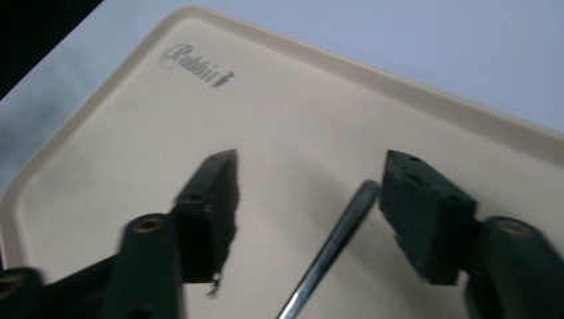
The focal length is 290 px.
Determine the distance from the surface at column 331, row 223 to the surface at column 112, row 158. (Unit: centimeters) about 19.7 cm
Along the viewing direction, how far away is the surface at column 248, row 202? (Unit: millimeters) about 172 mm
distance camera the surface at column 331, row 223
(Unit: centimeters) about 14.7 cm
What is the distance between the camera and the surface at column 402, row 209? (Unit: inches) about 3.3 in
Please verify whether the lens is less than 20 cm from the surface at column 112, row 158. no
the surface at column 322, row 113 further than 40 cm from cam no
